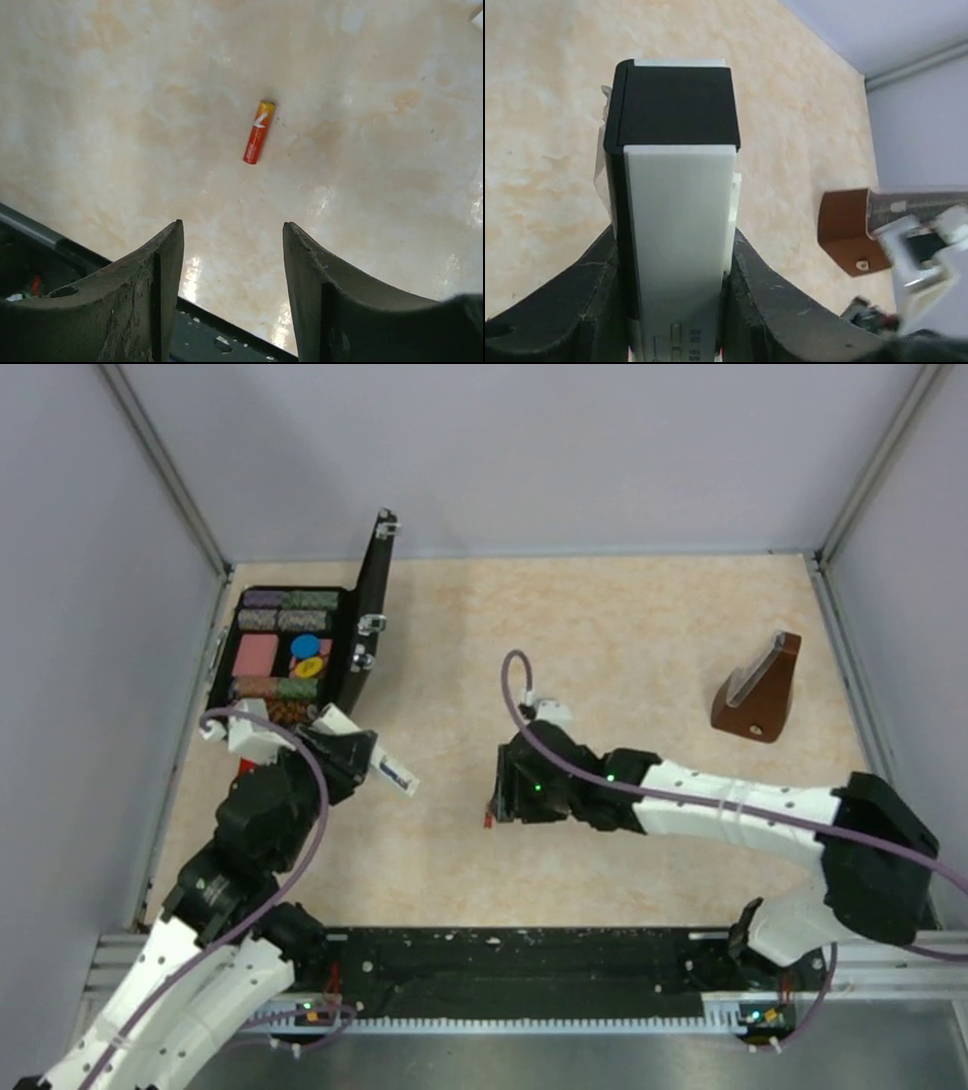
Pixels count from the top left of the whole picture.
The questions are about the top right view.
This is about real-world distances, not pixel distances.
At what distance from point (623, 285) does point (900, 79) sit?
1022mm

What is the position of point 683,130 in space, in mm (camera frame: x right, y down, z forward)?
(-8, -9, 87)

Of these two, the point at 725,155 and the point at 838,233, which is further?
the point at 838,233

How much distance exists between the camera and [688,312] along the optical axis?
0.369ft

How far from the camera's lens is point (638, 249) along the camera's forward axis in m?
0.099

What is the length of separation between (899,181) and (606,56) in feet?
2.206

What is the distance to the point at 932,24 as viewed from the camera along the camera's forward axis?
3.019 feet

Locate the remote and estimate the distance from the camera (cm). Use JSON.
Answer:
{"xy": [675, 212], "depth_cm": 9.3}

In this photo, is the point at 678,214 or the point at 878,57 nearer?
the point at 678,214

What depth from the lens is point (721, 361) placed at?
121mm

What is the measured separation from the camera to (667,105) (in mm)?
92

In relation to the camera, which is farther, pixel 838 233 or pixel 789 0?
pixel 789 0

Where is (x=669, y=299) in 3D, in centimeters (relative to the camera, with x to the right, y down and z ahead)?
(-1.2, 2.5, 10.9)

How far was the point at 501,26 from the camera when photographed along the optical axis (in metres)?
0.393

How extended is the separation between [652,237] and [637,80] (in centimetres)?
3.0

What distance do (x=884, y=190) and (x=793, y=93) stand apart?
19.1 cm

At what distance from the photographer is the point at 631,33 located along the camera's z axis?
515 millimetres

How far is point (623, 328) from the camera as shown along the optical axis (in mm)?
101
